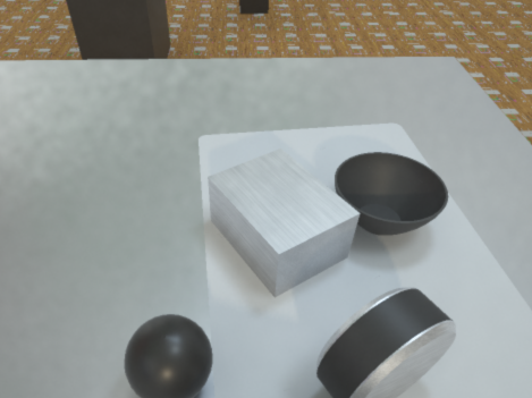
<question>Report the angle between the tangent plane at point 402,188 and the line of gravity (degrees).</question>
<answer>about 36°</answer>
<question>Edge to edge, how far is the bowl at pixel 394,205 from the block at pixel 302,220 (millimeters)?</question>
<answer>about 7 mm</answer>
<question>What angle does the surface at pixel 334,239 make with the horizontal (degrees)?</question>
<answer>about 90°</answer>
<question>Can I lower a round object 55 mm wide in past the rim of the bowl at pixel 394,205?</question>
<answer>yes</answer>
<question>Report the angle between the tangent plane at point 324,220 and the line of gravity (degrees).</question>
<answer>about 90°</answer>
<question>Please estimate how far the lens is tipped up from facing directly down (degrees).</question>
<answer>about 48°</answer>
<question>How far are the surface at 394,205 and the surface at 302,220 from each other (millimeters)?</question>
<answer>about 132 mm</answer>
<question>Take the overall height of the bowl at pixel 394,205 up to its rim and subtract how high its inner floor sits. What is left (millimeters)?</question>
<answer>about 42 mm</answer>
